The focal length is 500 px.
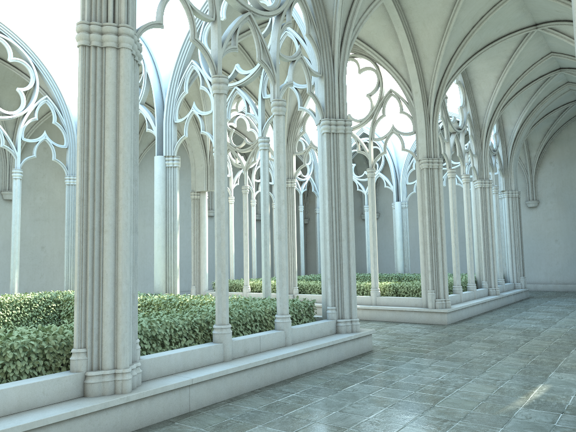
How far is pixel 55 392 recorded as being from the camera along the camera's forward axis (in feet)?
14.9

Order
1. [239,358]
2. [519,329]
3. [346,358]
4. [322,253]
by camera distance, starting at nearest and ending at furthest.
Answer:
[239,358]
[346,358]
[322,253]
[519,329]

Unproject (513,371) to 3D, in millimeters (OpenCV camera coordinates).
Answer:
(3132, 2162, 6934)

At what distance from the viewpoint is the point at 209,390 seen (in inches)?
222

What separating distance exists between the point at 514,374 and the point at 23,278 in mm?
15539

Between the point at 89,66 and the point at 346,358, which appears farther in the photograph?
the point at 346,358

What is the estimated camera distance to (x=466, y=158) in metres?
15.5

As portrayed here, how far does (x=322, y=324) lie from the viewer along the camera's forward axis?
8.09 metres

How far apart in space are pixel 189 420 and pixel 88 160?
2.83m

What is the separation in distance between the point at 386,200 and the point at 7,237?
18.2m

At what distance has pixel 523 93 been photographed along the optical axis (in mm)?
17906

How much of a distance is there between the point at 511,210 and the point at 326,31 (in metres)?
13.0

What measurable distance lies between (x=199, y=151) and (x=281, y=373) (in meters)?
11.9

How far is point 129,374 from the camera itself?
4872 mm

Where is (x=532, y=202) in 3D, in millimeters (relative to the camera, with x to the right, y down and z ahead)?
(11072, -623, 22545)

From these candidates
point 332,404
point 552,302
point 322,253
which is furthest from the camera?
point 552,302

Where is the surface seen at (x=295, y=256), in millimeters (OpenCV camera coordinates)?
(229, 1230, 15050)

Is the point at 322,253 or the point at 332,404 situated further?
the point at 322,253

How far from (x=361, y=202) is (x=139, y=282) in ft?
43.1

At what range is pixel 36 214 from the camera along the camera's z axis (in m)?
17.2

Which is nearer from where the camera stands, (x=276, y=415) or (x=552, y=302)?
(x=276, y=415)

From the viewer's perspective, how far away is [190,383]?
5.36 metres

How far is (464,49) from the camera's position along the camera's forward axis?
12.7 metres
